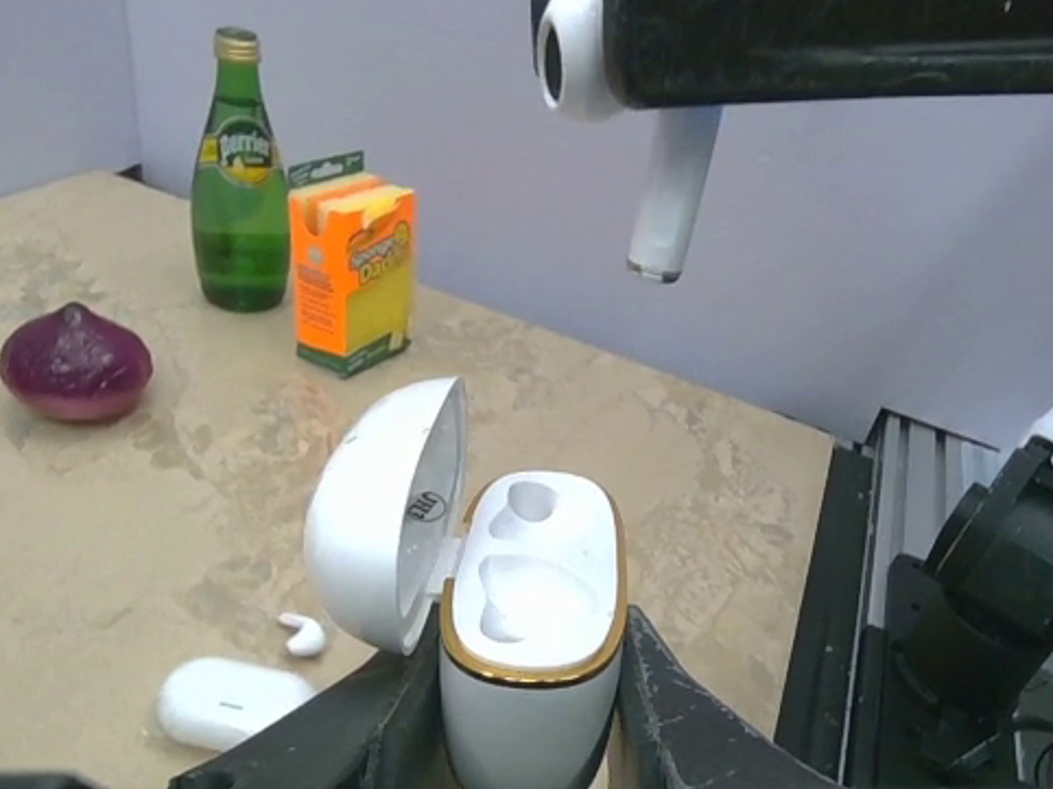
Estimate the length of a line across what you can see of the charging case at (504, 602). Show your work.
Physical size ≈ 4.9 cm
Opposite edges: (363, 418), (606, 733)
Size in the image = √((606 - 363)² + (733 - 418)²) = 398 px
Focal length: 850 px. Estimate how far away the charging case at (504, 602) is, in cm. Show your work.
Depth = focal length · physical size / size in the image = 850 · 4.9 / 398 = 10.5 cm
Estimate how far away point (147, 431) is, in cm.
50.7
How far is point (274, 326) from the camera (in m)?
0.62
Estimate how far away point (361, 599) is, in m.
0.09
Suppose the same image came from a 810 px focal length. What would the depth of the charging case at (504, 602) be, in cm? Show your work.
Depth = focal length · physical size / size in the image = 810 · 4.9 / 398 = 10.0 cm
